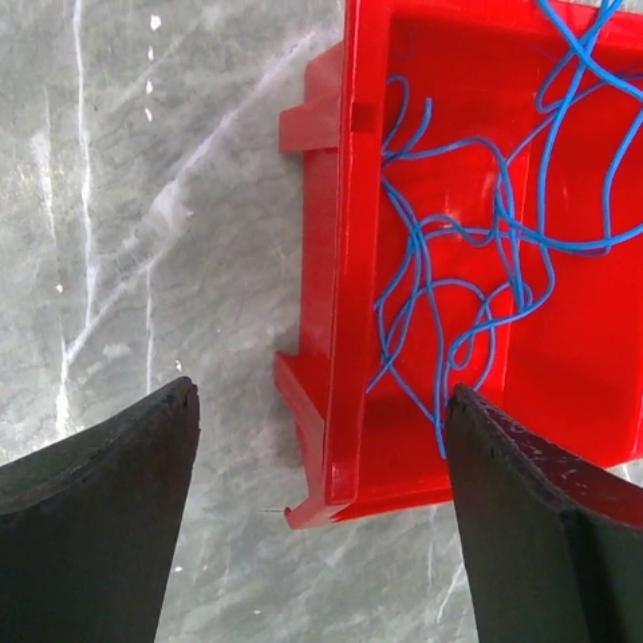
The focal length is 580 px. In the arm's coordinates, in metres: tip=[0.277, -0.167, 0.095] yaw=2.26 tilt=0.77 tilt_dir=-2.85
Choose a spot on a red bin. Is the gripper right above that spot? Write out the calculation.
Red bin: pixel (474, 50)
Where the gripper would land: (255, 329)
Error right in the picture ≈ 0.054 m
Error up in the picture ≈ 0.093 m
Picture right, in the arm's axes = (cos(yaw), sin(yaw)) = (cos(2.26), sin(2.26)) = (-0.636, 0.772)
Picture up, in the arm's axes = (-sin(yaw), cos(yaw)) = (-0.772, -0.636)
Move = error right × picture right + error up × picture up = 0.054 × (-0.636, 0.772) + 0.093 × (-0.772, -0.636) = (-0.106, -0.017) m
Goal = tip + move = (0.277, -0.167) + (-0.106, -0.017) = (0.171, -0.184) m
Length of the move = √((-0.106)² + (-0.017)²) = 0.107 m
Lined up (within 0.02 m)? 0.107 ≥ 0.02, so no
